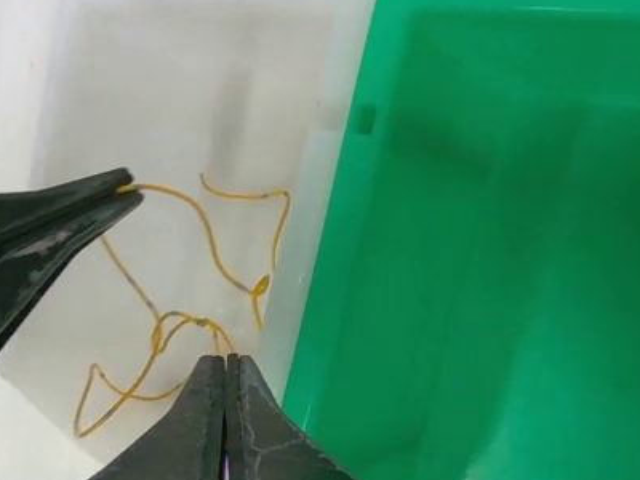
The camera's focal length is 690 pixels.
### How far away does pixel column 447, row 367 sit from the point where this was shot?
roughly 22 centimeters

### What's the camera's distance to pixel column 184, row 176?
roughly 29 centimeters

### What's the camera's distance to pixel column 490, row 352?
roughly 22 centimeters

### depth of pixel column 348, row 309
roughly 17 centimeters

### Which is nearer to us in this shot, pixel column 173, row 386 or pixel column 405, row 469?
pixel column 405, row 469

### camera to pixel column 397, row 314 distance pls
roughly 19 centimeters

